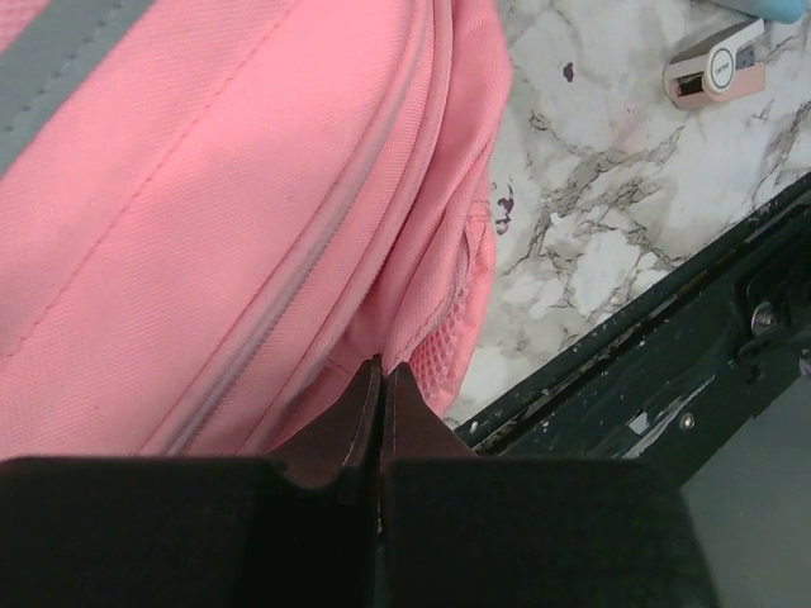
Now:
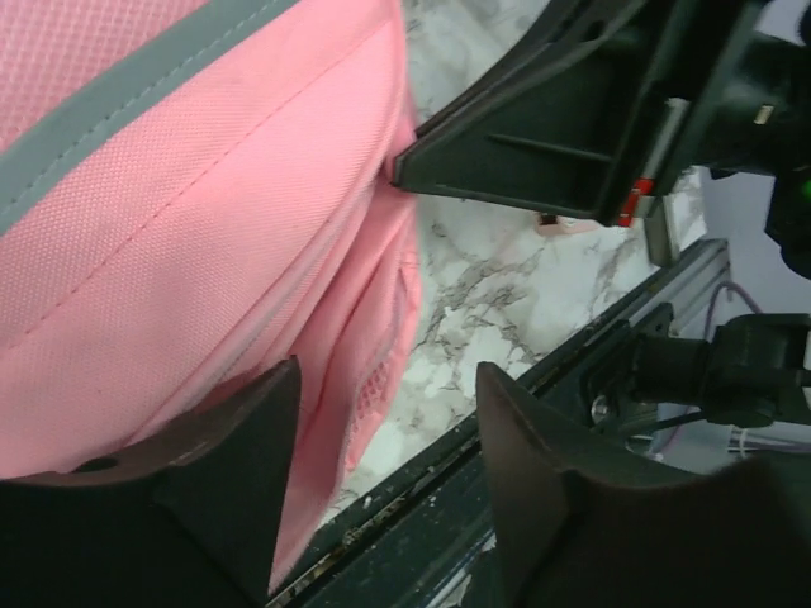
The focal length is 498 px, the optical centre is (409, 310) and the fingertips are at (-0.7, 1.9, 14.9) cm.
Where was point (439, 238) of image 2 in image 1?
[539, 133]
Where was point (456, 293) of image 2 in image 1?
[565, 196]
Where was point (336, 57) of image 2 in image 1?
out of view
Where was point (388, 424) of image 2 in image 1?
[489, 349]
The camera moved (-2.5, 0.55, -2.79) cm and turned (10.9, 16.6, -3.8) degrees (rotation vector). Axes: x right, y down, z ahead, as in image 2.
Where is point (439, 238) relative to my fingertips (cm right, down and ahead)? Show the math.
Match in image 1: (539, 133)
Lens distortion: small
With the camera's turn undone = (539, 133) rotated by (-10.9, -16.6, 3.8) degrees = (397, 242)
Shift in x = 397 − 439 = -42 px
Pixels from centre = 397 − 409 = -12 px
Depth = (focal length × move right − pixels from centre × move ahead) / shift = (498 × (-2.5) − (-12) × (-2.79)) / (-42) = (-1245 − 33.48) / (-42) = -1278.48 / (-42) = 30.4 cm
Right of the camera = (x − centre x) × depth / focal length = (439 − 409) × 30.4 / 498 = 1.8 cm
Down from the camera = (y − centre y) × depth / focal length = (238 − 310) × 30.4 / 498 = -4.4 cm
Offset = (right, down, depth) − fingertips = (1.8, -4.4, 30.4) − (-0.7, 1.9, 14.9) = (2.5, -6.3, 15.5) cm
Would the fingertips close on that exact spot? no
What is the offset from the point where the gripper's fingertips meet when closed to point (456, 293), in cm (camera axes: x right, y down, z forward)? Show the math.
Match in image 1: (565, 196)
Lens distortion: small
With the camera's turn undone = (565, 196) rotated by (-10.9, -16.6, 3.8) degrees = (417, 301)
Shift in x = 417 − 456 = -39 px
Pixels from centre = 417 − 409 = 8 px
Depth = (focal length × move right − pixels from centre × move ahead) / shift = (498 × (-2.5) − 8 × (-2.79)) / (-39) = (-1245 − (-22.32)) / (-39) = -1222.68 / (-39) = 31.4 cm
Right of the camera = (x − centre x) × depth / focal length = (456 − 409) × 31.4 / 498 = 3.0 cm
Down from the camera = (y − centre y) × depth / focal length = (293 − 310) × 31.4 / 498 = -1.1 cm
Offset = (right, down, depth) − fingertips = (3.0, -1.1, 31.4) − (-0.7, 1.9, 14.9) = (3.7, -3.0, 16.5) cm
Would the fingertips close on that exact spot? no
